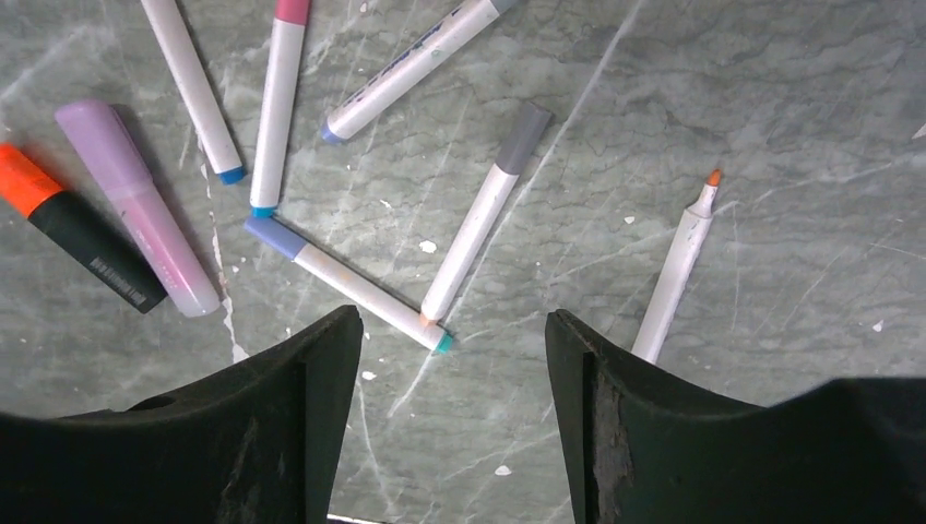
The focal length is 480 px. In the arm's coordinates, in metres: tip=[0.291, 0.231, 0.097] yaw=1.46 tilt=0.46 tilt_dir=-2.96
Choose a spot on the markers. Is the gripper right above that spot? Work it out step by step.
Markers: pixel (471, 224)
Spot straight below the gripper: (484, 228)
Offset right in the image ~ -0.006 m
Offset up in the image ~ 0.001 m
Image right, in the arm's axes = (cos(yaw), sin(yaw)) = (cos(1.46), sin(1.46)) = (0.111, 0.994)
Image up, in the arm's axes = (-sin(yaw), cos(yaw)) = (-0.994, 0.111)
Move = offset right * image right + offset up * image up = -0.006 * (0.111, 0.994) + 0.001 * (-0.994, 0.111) = (-0.002, -0.006) m
Target = tip + move = (0.291, 0.231) + (-0.002, -0.006) = (0.289, 0.225) m
Length of the move = sqrt((-0.002)**2 + (-0.006)**2) = 0.006 m
Lined up (within 0.02 m)? 0.006 < 0.02, so yes
